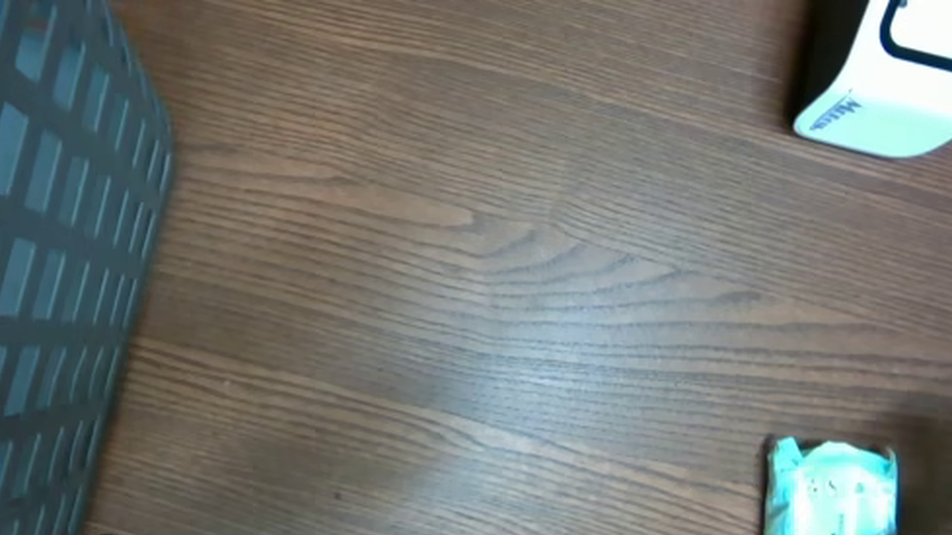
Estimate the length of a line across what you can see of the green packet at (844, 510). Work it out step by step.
Actual size ≈ 7.5 cm
Opposite edges: (765, 504), (897, 515)
Size in pixels = √((897 − 765)² + (515 − 504)²) = 132 px
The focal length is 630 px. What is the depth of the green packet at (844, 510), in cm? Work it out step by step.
Distance from the camera = focal length × actual size ÷ size in pixels = 630 × 7.5 ÷ 132 = 35.8 cm
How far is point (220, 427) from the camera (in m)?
0.374
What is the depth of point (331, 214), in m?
0.381
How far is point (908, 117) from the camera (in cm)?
35.8
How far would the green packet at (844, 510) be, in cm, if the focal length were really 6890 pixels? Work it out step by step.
Distance from the camera = focal length × actual size ÷ size in pixels = 6890 × 7.5 ÷ 132 = 391.5 cm
